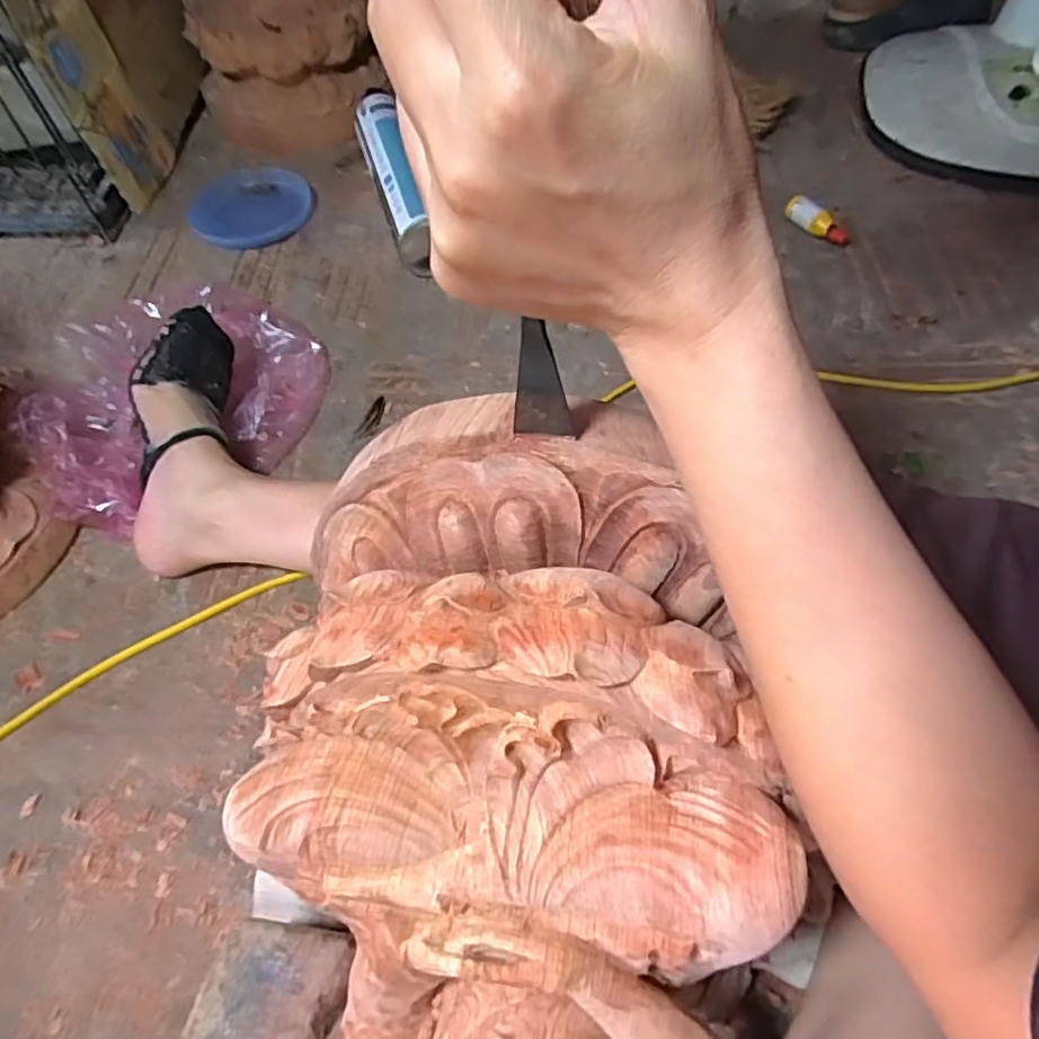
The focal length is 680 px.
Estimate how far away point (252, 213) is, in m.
0.775
